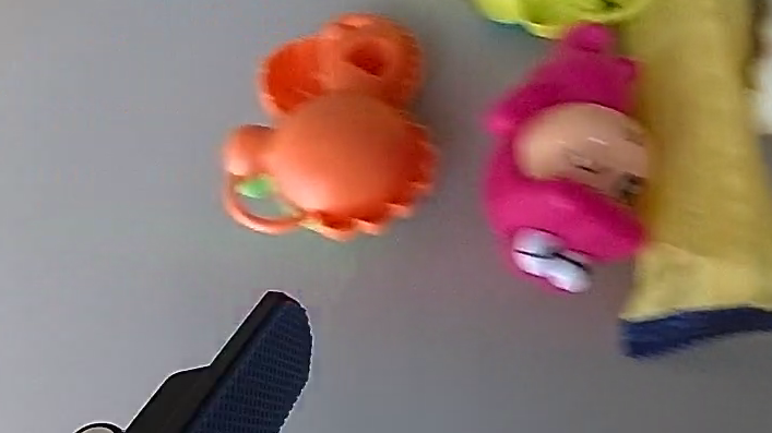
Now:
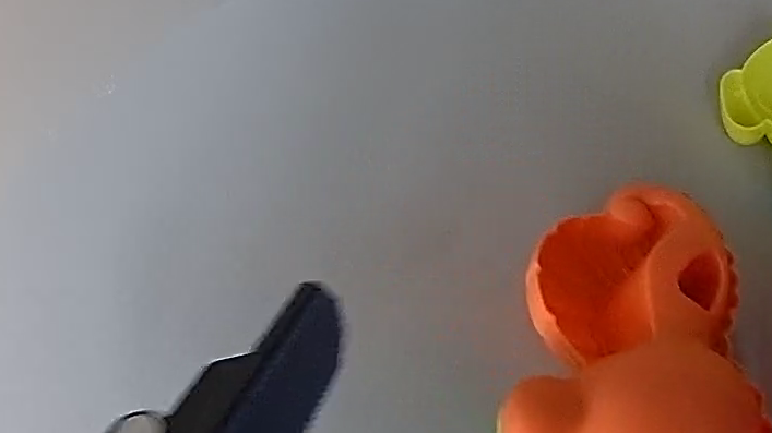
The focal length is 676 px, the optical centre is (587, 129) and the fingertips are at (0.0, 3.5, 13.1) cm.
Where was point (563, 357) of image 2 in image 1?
[282, 124]
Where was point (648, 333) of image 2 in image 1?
[326, 91]
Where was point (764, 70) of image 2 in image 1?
out of view
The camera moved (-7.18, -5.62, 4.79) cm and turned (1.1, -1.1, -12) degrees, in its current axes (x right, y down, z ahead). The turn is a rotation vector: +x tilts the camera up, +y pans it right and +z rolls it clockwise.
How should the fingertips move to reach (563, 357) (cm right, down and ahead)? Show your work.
Same point in image 1: (282, 124)
Lens distortion: large, but it has little effect on this depth
With the camera's turn undone = (282, 124) rotated by (-1.1, 1.1, 12) degrees = (304, 75)
Shift in y = 75 - 357 = -282 px
Pixels from centre = 75 - 129 = -54 px
Depth = (focal length * move down - pixels from centre * move ahead) / shift = (676 * (-5.62) - (-54) * 4.79) / (-282) = (-3799.12 - (-258.66)) / (-282) = -3540.46 / (-282) = 12.6 cm
Right of the camera: about -0.5 cm
Down from the camera: about 4.4 cm
Offset = (right, down, depth) - fingertips = (-0.5, 4.4, 12.6) - (0.0, 3.5, 13.1) = (-0.5, 0.9, -0.5) cm
Between the fingers? yes
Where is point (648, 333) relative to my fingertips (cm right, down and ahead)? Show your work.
Same point in image 1: (326, 91)
Lens distortion: small
With the camera's turn undone = (326, 91) rotated by (-1.1, 1.1, 12) degrees = (353, 53)
Shift in x = 353 - 648 = -295 px
Pixels from centre = 353 - 587 = -234 px
Depth = (focal length * move right - pixels from centre * move ahead) / shift = (676 * (-7.18) - (-234) * 4.79) / (-295) = (-4853.68 - (-1120.86)) / (-295) = -3732.82 / (-295) = 12.7 cm
Right of the camera = (x - centre x) * depth / focal length = (648 - 587) * 12.7 / 676 = 1.1 cm
Down from the camera = (y - centre y) * depth / focal length = (333 - 129) * 12.7 / 676 = 3.8 cm
Offset = (right, down, depth) - fingertips = (1.1, 3.8, 12.7) - (0.0, 3.5, 13.1) = (1.1, 0.3, -0.4) cm
Between the fingers? yes
